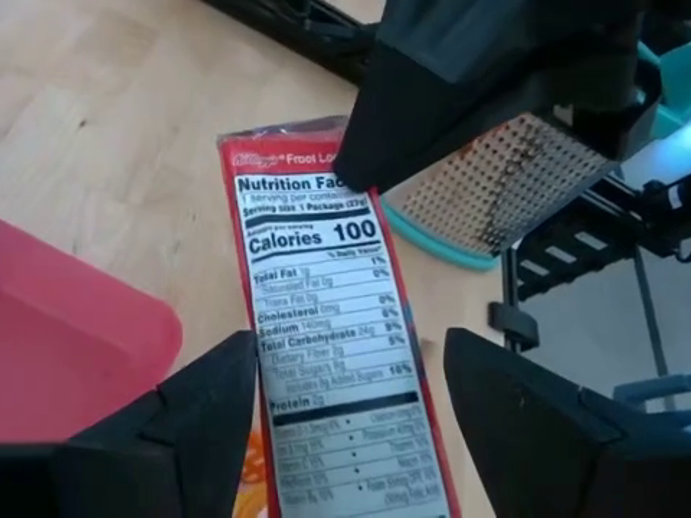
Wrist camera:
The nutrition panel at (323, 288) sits 11.1 centimeters from the camera.
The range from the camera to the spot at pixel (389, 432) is 10.2 centimeters.
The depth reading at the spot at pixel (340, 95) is 46.8 centimeters.
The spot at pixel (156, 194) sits 31.9 centimeters from the camera.
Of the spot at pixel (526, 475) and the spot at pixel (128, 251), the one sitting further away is the spot at pixel (128, 251).
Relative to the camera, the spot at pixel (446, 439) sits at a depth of 35.4 centimeters.
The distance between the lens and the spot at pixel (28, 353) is 23.8 centimeters.
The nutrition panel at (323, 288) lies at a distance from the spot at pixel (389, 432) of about 3.5 centimeters.
